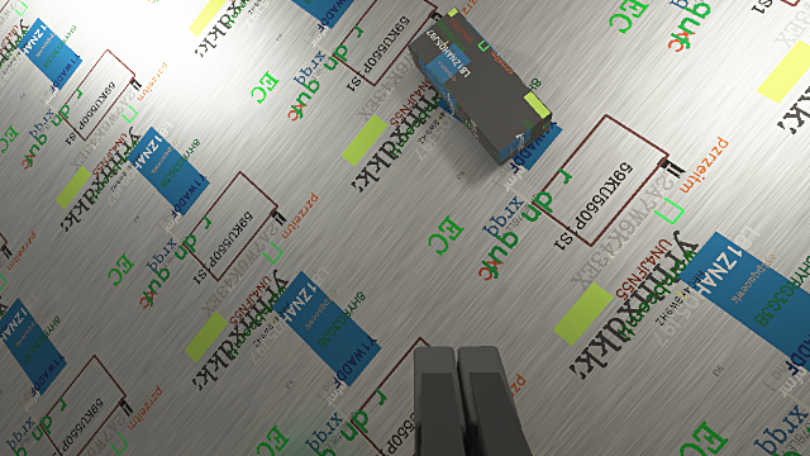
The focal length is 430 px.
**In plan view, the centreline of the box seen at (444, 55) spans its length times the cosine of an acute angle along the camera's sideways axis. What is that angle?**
54 deg

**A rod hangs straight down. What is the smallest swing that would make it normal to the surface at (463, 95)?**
0 deg

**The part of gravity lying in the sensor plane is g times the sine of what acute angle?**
16 deg

